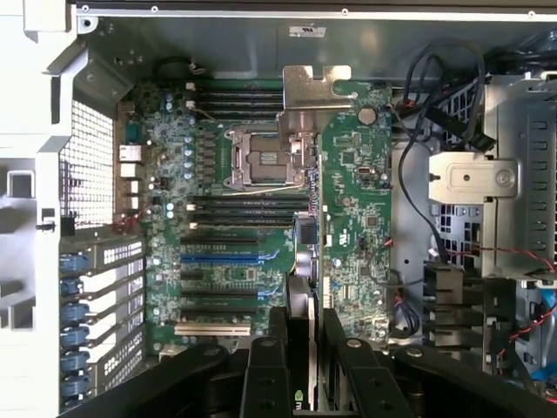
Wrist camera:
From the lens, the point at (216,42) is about 31 cm away.
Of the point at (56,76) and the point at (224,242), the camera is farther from the point at (224,242).
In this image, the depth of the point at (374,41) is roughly 30 cm.
